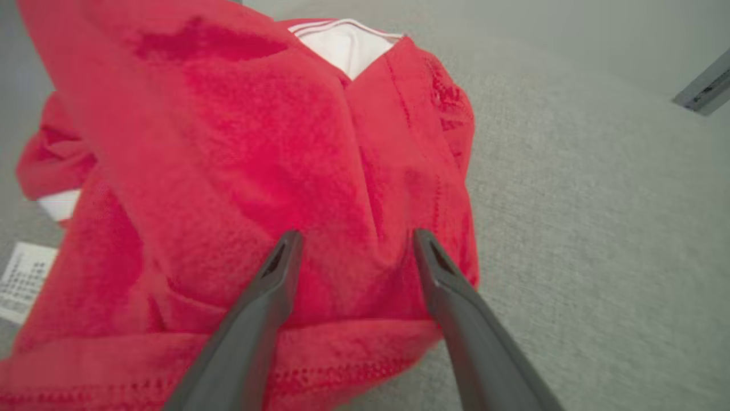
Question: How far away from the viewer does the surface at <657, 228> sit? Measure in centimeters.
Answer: 14.8

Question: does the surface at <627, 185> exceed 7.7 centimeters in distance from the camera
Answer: yes

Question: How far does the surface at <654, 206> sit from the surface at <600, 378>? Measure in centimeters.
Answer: 11.9

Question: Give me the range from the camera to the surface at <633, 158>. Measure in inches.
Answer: 7.2

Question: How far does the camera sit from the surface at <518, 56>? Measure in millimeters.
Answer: 244

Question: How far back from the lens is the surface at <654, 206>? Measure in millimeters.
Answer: 158

